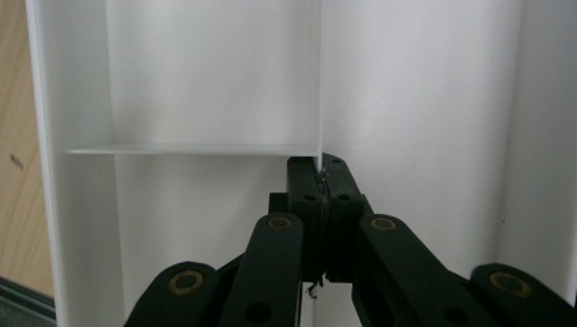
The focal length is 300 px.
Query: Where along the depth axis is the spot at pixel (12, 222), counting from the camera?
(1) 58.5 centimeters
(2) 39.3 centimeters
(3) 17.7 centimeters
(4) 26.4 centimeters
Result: 4
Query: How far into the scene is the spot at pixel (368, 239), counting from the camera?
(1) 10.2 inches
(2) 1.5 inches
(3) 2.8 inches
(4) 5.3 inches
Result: 3
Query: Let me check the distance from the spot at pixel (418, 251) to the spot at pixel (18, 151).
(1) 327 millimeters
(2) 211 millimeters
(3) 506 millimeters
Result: 1
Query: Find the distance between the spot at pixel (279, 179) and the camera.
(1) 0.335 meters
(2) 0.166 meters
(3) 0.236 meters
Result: 2
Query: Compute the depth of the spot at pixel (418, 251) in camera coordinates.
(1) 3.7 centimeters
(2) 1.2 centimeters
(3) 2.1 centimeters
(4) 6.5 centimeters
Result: 4
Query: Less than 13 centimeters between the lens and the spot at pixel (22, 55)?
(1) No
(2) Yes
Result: 1
